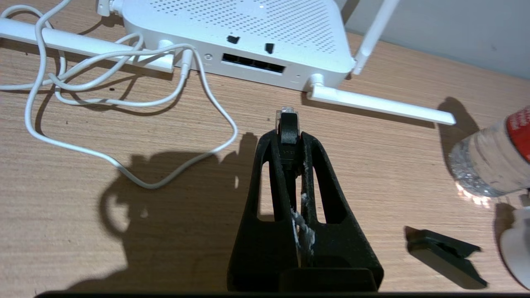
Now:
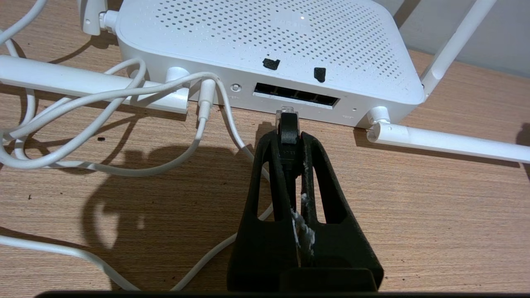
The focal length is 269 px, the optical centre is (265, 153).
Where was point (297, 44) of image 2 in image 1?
[255, 26]
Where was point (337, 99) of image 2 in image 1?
[284, 67]
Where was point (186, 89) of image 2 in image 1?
[171, 55]
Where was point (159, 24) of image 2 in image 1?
[152, 9]
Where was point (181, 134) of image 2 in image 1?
[168, 89]
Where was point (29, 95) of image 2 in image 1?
[61, 57]
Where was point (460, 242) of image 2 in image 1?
[374, 175]
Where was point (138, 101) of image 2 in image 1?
[138, 62]
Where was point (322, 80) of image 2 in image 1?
[271, 52]
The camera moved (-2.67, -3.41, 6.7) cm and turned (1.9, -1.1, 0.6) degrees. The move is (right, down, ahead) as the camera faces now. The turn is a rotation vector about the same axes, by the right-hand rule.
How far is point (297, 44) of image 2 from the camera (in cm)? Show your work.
Same point in image 1: (255, 26)
Lens distortion: small
Without the rotation = (255, 26) rotated by (-1.9, 1.1, -0.6) degrees = (259, 37)
Shift in x = 259 - 297 = -38 px
Pixels from centre = 259 - 265 = -6 px
Depth = (focal length * move right - pixels from centre * move ahead) / shift = (269 * (-2.67) - (-6) * 6.7) / (-38) = (-718.23 - (-40.2)) / (-38) = -678.03 / (-38) = 17.8 cm
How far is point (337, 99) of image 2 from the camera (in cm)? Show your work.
Same point in image 1: (284, 67)
Lens distortion: small
Without the rotation = (284, 67) rotated by (-1.9, 1.1, -0.6) degrees = (288, 76)
Shift in x = 288 - 337 = -49 px
Pixels from centre = 288 - 265 = 23 px
Depth = (focal length * move right - pixels from centre * move ahead) / shift = (269 * (-2.67) - 23 * 6.7) / (-49) = (-718.23 - 154.1) / (-49) = -872.33 / (-49) = 17.8 cm
